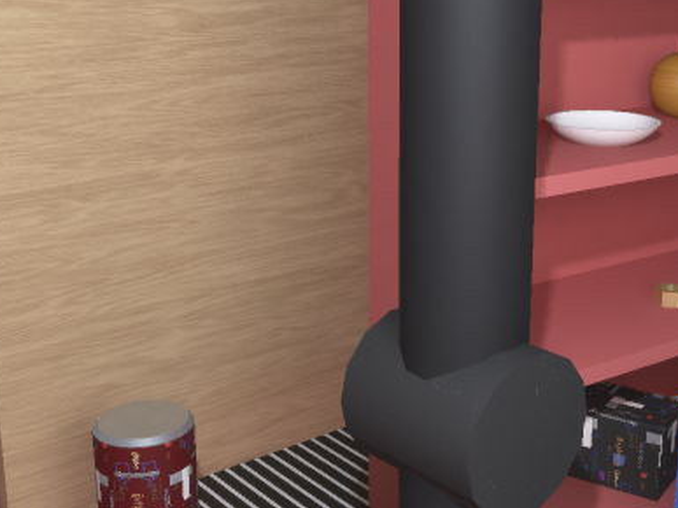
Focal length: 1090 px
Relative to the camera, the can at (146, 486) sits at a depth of 0.813 m.
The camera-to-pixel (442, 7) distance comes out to 0.549 m.
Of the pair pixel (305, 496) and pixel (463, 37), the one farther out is pixel (305, 496).
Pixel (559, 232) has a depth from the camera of 0.959 m.
